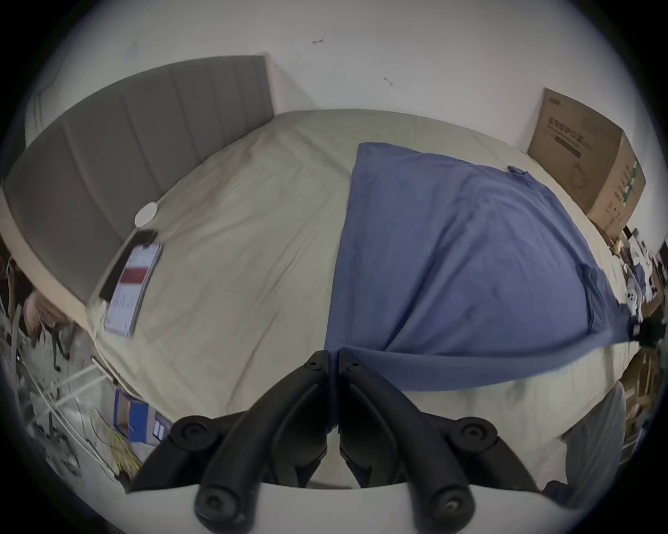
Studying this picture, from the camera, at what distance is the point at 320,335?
0.154 metres

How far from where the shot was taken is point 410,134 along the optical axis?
48.6 cm

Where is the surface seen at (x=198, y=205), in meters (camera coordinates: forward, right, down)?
(0.289, -0.243, -0.112)

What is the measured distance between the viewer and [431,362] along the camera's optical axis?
11.7 centimetres

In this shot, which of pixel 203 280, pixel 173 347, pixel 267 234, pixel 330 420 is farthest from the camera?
pixel 267 234

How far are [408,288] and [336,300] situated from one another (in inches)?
2.67

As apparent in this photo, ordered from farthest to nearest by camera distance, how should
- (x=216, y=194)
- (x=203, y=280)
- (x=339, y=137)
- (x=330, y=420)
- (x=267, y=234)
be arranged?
(x=339, y=137) → (x=216, y=194) → (x=267, y=234) → (x=203, y=280) → (x=330, y=420)

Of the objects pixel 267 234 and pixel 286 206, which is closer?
pixel 267 234

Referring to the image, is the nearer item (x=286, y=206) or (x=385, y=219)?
(x=385, y=219)

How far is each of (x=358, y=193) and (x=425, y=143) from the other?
360 mm

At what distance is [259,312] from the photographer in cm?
16.8

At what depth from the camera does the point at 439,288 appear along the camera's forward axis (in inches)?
6.66

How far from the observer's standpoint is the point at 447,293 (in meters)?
0.167

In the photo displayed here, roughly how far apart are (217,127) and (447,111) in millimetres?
1051

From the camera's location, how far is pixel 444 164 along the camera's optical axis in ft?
1.049

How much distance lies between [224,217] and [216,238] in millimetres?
45

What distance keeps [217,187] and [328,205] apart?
23.9cm

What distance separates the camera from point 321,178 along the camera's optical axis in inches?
12.00

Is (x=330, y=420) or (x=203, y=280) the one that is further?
(x=203, y=280)

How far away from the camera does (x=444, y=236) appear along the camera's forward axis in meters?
0.212

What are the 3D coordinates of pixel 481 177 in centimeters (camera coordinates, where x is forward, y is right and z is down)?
(29.3, 29.0, -17.9)

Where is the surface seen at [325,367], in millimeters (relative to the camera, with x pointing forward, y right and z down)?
(87, -4, 48)

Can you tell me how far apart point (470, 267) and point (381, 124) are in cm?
61.5
